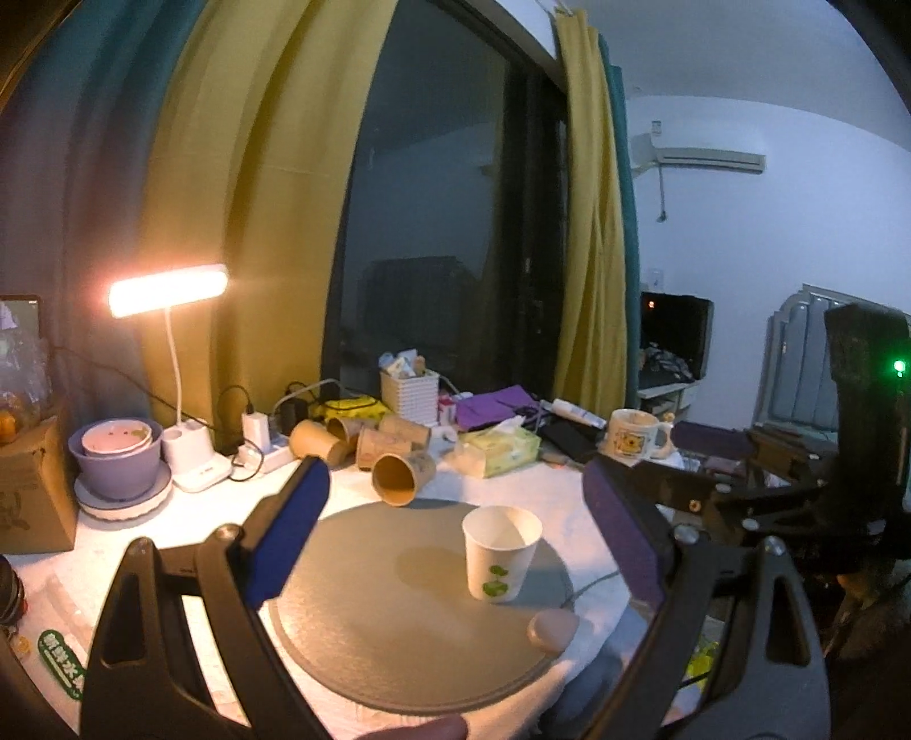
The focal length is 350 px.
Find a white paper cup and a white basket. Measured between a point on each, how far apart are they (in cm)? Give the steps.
White paper cup: pixel (501, 535), depth ≈ 31.8 cm
White basket: pixel (413, 399), depth ≈ 70.7 cm
Difference in the image plane ≈ 16.7 cm
Depth difference = 70.7 − 31.8 = 38.9 cm
Distance = √(difference in the image plane² + depth difference²) = √(16.7² + 38.9²) = 42.3 cm
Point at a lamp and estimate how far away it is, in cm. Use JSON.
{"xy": [197, 466], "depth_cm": 42.4}
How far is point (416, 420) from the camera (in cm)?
72.1
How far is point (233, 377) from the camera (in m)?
0.508
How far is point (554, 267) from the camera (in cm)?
128.0
